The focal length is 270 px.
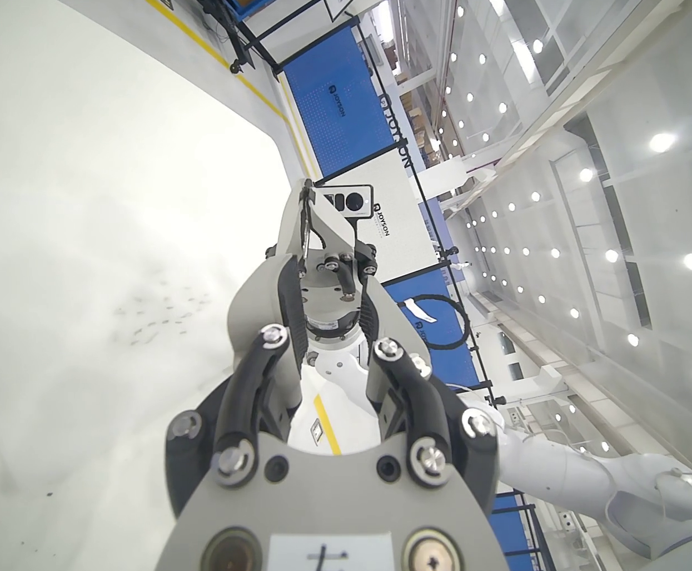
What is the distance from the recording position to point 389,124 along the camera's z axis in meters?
2.76

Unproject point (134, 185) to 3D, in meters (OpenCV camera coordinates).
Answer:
(-0.226, -0.106, 0.268)

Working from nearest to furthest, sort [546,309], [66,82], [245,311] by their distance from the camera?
[245,311] < [66,82] < [546,309]

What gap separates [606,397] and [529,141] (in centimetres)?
511.6

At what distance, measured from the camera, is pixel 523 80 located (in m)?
4.67

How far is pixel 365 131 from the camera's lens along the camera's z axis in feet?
9.29

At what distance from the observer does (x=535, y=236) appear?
605.5 cm

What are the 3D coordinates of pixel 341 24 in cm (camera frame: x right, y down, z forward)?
(-4.4, -269.0, 259.4)

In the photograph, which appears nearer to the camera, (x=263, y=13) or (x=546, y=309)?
(x=263, y=13)

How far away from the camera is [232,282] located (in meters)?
0.38

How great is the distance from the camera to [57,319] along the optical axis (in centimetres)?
18.0

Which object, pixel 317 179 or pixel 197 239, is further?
pixel 317 179

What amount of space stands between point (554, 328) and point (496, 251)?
7.830 feet

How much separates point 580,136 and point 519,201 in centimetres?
189.1

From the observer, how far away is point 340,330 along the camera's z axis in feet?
0.83

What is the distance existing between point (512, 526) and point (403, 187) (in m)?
3.52

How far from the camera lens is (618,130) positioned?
3761mm
